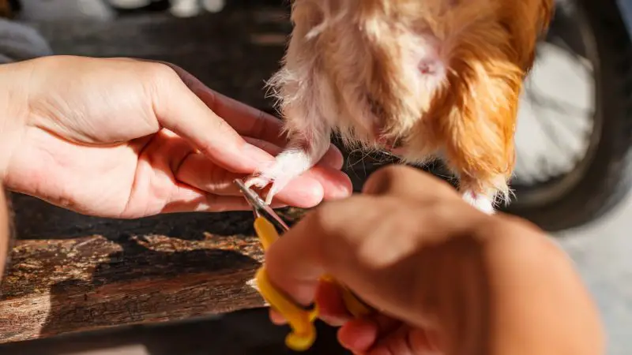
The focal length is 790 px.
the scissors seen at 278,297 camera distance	351 mm
